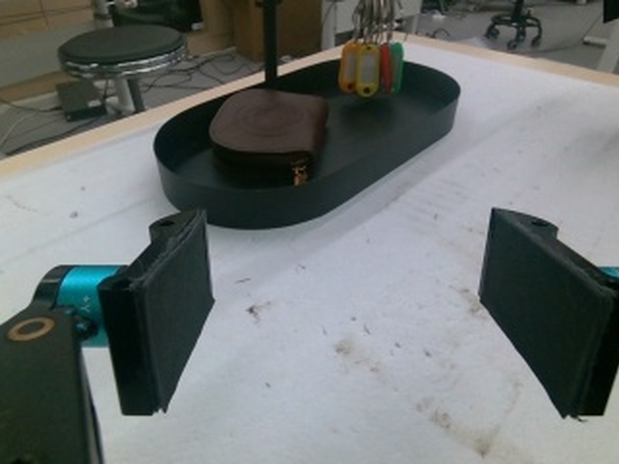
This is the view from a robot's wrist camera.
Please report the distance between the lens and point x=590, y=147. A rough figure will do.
The camera is 35 cm from point x=590, y=147.
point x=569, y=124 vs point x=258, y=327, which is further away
The farther one is point x=569, y=124.
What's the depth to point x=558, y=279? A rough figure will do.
Roughly 8 cm.
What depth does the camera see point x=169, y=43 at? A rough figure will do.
The camera is 105 cm from point x=169, y=43.
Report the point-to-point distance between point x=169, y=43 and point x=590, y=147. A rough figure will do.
It comes to 100 cm.
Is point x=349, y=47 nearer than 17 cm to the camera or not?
No.
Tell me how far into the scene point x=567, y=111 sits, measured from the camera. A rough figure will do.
Looks like 41 cm.
